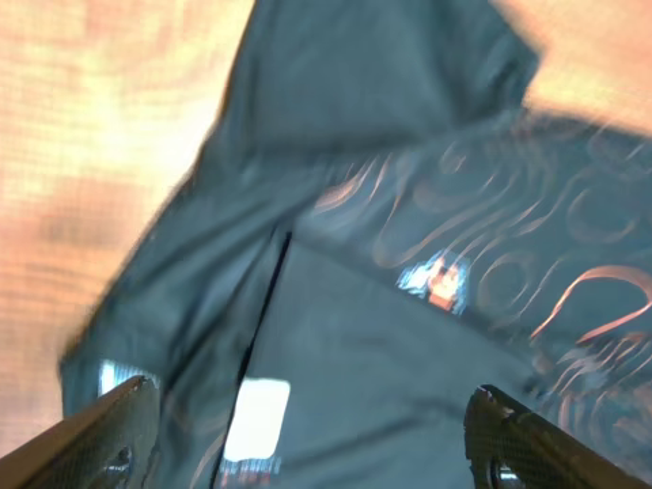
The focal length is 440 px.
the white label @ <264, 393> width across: 0.027 m
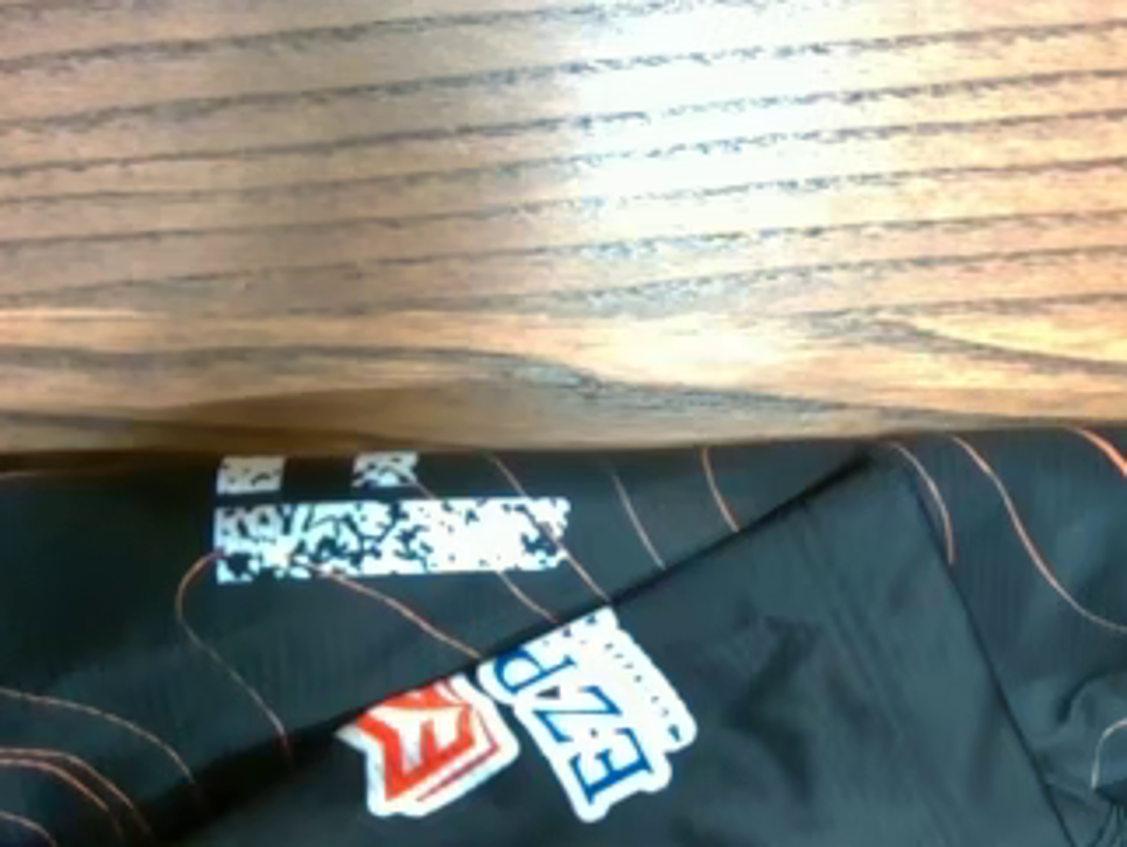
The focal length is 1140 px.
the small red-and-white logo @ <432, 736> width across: 0.023 m
